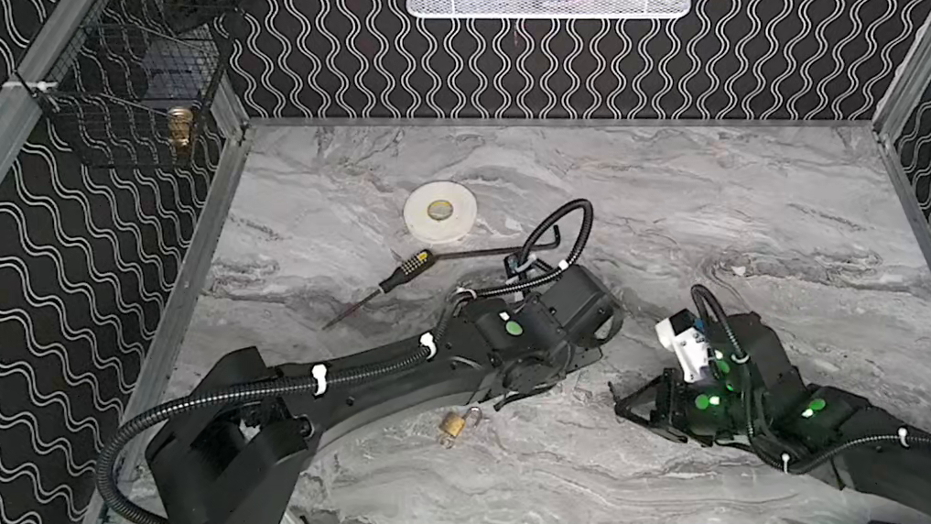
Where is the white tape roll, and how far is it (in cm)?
(441, 212), 108.6 cm
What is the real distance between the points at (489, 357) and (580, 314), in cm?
11.4
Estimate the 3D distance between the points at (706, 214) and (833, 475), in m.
0.550
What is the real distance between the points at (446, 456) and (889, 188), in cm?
82.9
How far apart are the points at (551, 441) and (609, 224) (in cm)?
35.4
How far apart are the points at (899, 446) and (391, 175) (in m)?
0.833
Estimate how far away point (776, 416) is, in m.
0.661
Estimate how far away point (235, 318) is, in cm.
98.6
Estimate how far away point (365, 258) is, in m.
1.048
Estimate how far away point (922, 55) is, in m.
1.112
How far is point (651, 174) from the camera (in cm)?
116.3
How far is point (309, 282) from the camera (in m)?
1.018
